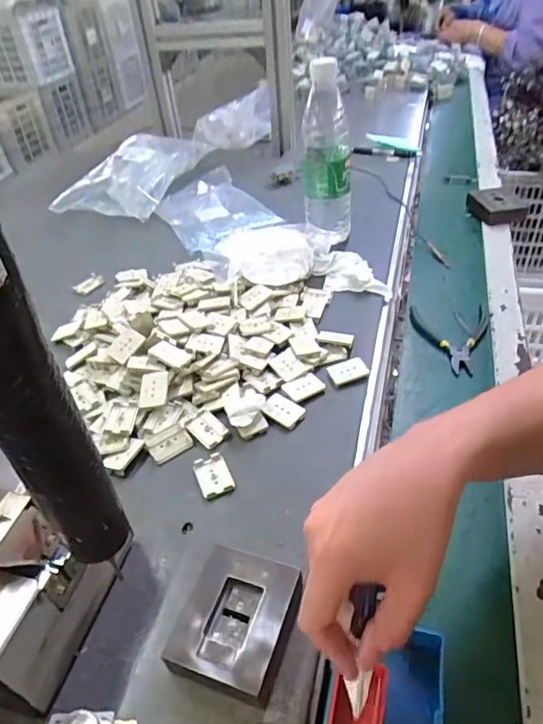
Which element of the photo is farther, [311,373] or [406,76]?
[406,76]

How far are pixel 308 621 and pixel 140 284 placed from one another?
47.0 centimetres

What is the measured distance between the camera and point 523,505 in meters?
0.427

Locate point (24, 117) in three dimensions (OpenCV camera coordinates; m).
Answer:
(-0.983, -0.972, 2.025)

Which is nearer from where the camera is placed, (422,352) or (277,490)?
(277,490)

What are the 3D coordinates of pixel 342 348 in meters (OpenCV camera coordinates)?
(0.075, -0.014, 0.539)

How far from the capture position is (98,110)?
2.316 meters

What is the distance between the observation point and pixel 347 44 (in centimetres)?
147.8

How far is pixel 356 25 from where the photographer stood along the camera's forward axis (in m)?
1.510

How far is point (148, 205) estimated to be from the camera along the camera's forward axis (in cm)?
79.7

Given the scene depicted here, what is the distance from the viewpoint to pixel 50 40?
81.53 inches

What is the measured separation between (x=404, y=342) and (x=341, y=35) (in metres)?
1.301

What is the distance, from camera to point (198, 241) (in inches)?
28.54

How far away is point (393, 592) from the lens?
0.878 feet

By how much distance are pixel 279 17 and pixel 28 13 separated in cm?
171.2

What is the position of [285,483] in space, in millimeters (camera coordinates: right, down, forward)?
(12, 102, 428)

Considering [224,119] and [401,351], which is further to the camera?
[224,119]

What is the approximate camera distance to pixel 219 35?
3.074 feet

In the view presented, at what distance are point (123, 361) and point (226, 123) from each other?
67.6 cm

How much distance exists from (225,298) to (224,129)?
21.59 inches

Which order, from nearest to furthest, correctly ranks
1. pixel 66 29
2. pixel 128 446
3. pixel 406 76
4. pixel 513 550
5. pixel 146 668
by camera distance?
1. pixel 146 668
2. pixel 513 550
3. pixel 128 446
4. pixel 406 76
5. pixel 66 29

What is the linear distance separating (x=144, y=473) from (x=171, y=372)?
0.106m

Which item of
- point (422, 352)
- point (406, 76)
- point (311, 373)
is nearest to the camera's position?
point (311, 373)
